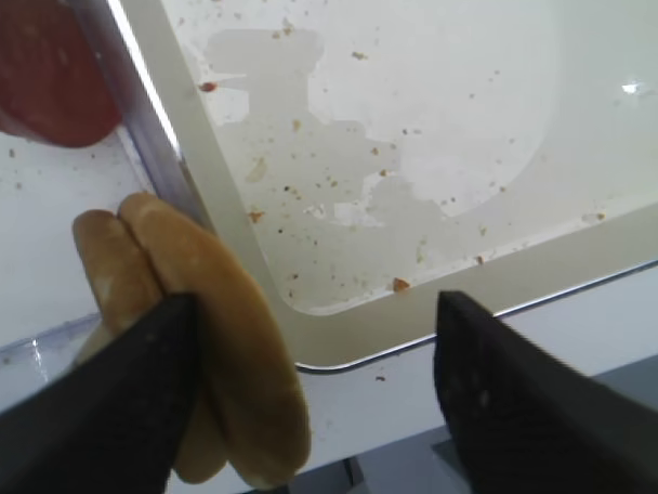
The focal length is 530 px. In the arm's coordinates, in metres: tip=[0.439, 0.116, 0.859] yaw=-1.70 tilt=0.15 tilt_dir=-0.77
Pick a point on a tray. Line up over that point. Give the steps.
Tray: pixel (443, 131)
Spot straight below the gripper: (293, 228)
Gap right in the image ≈ 0.055 m
Gap up in the image ≈ 0.036 m
Image right, in the arm's axes = (cos(yaw), sin(yaw)) = (cos(-1.70), sin(-1.70)) = (-0.129, -0.992)
Image up, in the arm's axes = (-sin(yaw), cos(yaw)) = (0.992, -0.129)
Move = gap right × image right + gap up × image up = 0.055 × (-0.129, -0.992) + 0.036 × (0.992, -0.129) = (0.029, -0.059) m
Goal = tip + move = (0.439, 0.116) + (0.029, -0.059) = (0.468, 0.057) m
Length of the move = √(0.029² + (-0.059)²) = 0.066 m
Lined up to begin with (within 0.02 m)? 0.066 ≥ 0.02, so no
